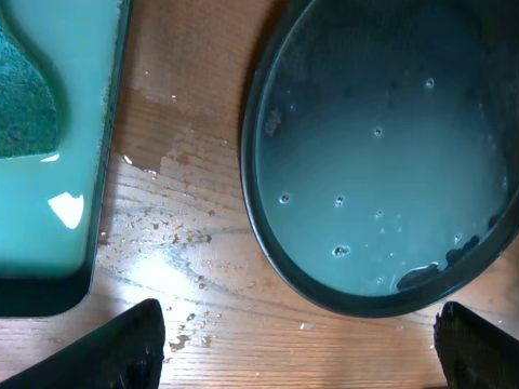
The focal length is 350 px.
1. How far away is the green sponge from the hand's fingertips?
211 millimetres
